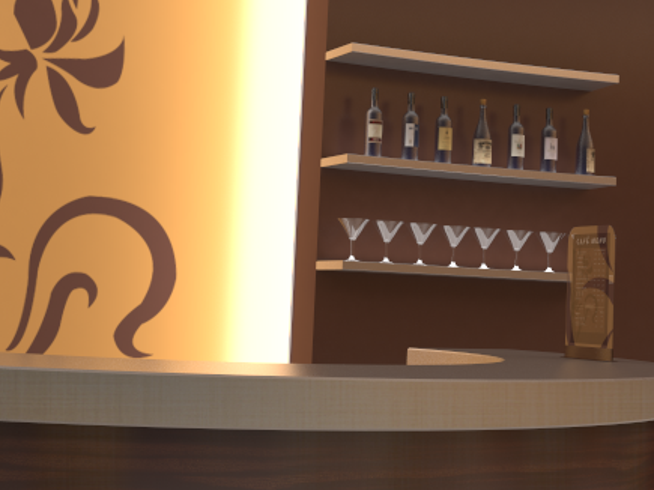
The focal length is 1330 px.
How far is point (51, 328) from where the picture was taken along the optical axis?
5.65m

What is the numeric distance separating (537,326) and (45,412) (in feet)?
12.0

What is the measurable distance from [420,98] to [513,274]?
2.79ft

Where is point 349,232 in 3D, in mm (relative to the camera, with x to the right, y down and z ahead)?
(92, -52, 5374)

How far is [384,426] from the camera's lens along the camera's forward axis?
2.57 meters

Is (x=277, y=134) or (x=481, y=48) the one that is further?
(x=277, y=134)

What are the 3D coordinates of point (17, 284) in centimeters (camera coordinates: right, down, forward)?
(-128, 16, 557)

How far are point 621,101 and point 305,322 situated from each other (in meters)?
1.78

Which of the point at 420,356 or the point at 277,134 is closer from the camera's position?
the point at 420,356

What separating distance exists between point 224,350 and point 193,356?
0.53ft

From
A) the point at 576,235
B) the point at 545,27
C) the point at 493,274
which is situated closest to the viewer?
the point at 576,235

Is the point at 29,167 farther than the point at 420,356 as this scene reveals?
Yes

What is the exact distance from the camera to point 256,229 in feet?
20.3

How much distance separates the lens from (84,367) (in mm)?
2542

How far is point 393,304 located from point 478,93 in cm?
100

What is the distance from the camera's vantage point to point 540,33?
5.88 m

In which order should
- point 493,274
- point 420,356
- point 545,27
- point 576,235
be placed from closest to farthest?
point 576,235, point 420,356, point 493,274, point 545,27

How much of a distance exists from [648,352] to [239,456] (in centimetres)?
378

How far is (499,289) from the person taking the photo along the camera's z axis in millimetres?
5784

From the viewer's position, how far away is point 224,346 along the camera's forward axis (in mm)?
6090

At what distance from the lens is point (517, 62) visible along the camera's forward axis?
19.2 feet

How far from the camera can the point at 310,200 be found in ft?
18.2

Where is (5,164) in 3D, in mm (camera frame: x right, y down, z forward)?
(-1325, -334, 5549)
